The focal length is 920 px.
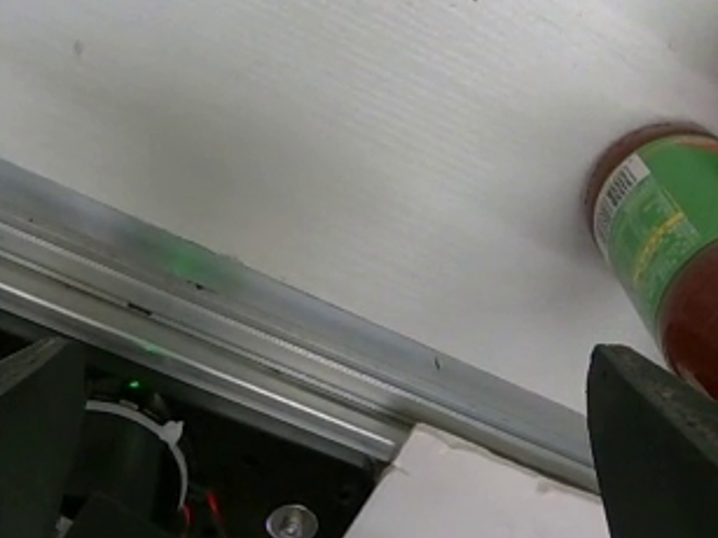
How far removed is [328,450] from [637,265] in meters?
0.150

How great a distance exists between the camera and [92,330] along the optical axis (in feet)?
1.081

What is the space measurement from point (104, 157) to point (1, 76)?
4.0 centimetres

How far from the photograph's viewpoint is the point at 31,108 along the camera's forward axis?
0.294m

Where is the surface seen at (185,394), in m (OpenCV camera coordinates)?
(-0.064, 0.046, 0.340)

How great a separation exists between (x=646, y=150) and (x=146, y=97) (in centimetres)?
15.8

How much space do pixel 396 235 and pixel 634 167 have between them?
8.3 cm

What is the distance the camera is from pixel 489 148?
303mm

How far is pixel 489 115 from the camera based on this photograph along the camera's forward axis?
29.7 cm

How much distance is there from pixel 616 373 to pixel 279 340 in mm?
220

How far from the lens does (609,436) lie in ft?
0.445

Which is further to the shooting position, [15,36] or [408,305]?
[408,305]

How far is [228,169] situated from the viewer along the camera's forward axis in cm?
30.4

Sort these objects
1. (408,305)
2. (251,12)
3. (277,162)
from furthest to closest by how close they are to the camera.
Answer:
1. (408,305)
2. (277,162)
3. (251,12)

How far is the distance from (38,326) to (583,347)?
0.651ft

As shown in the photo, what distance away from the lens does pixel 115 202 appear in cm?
31.0

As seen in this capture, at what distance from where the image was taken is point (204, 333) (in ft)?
1.119

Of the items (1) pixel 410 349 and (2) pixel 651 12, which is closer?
(2) pixel 651 12

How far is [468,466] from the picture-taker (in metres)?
0.358

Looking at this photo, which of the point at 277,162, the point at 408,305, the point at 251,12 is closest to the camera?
the point at 251,12

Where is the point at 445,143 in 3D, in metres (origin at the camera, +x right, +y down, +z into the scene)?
(0.028, -0.041, 0.302)

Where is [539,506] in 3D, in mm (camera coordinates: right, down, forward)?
(72, 95, 368)

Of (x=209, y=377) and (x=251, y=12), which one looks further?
(x=209, y=377)
